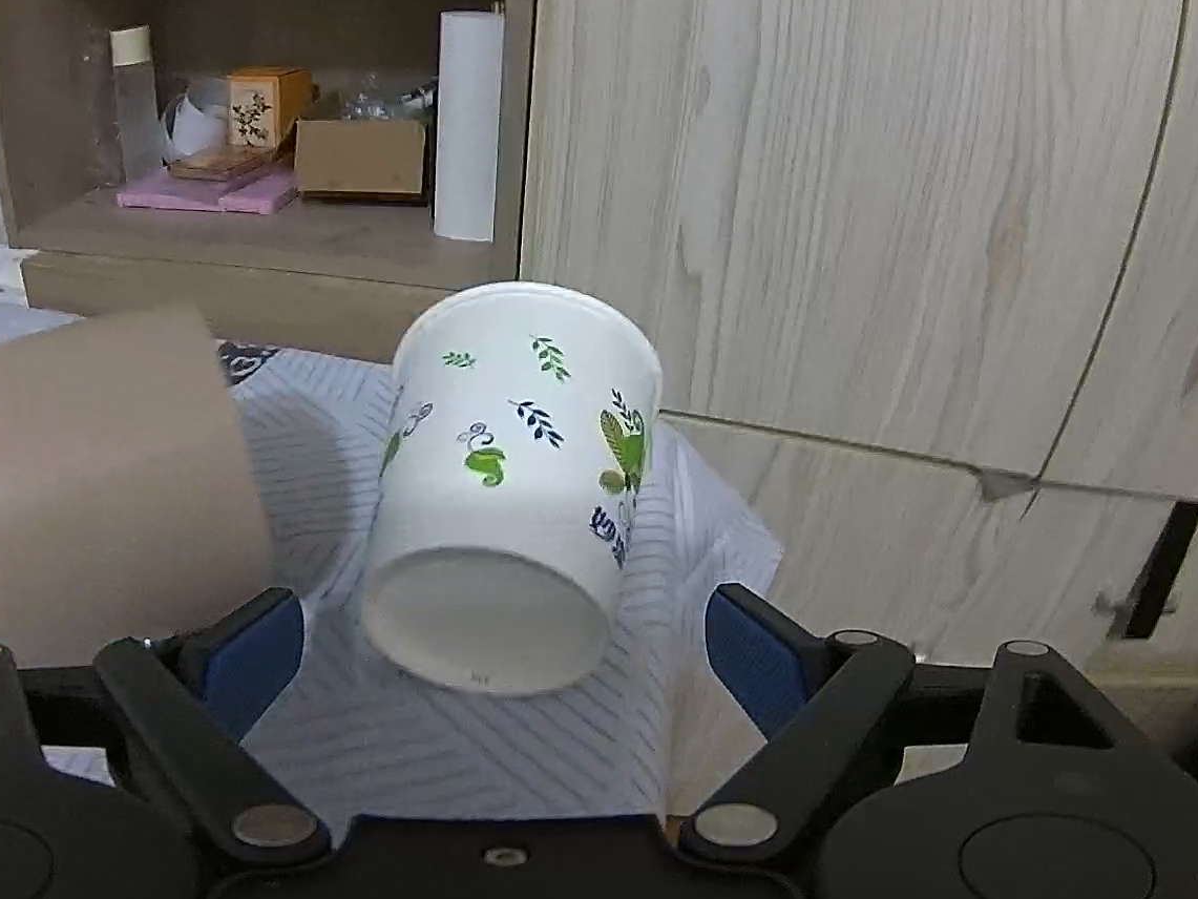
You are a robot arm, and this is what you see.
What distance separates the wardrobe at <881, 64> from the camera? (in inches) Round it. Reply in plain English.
The wardrobe at <881, 64> is at a depth of 14 in.

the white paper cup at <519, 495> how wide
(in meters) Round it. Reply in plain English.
The true width of the white paper cup at <519, 495> is 0.05 m.

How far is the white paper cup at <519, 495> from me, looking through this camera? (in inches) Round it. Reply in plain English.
Seen from the camera, the white paper cup at <519, 495> lies at a depth of 6 in.

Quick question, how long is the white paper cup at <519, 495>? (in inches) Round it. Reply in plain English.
Based on the photo, the length of the white paper cup at <519, 495> is estimated at 4 in.

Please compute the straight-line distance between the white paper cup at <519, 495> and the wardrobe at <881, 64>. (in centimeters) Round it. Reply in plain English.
The real-world distance between the white paper cup at <519, 495> and the wardrobe at <881, 64> is approximately 35 cm.

